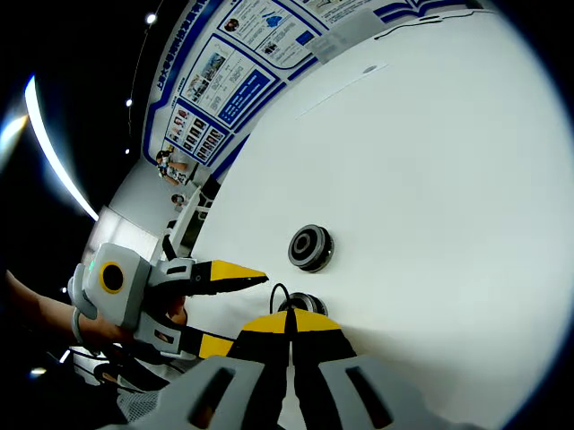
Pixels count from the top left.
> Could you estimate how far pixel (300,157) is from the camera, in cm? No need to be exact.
I'd estimate 32 cm.
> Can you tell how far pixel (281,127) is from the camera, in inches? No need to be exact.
Pixel (281,127) sits about 21 in away.
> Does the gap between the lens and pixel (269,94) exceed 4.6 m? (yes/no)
No.
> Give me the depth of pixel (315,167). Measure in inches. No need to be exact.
Maybe 10 in.
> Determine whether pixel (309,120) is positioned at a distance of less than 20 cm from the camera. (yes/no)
No.
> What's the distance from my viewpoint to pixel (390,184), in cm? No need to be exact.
Pixel (390,184) sits about 15 cm away.
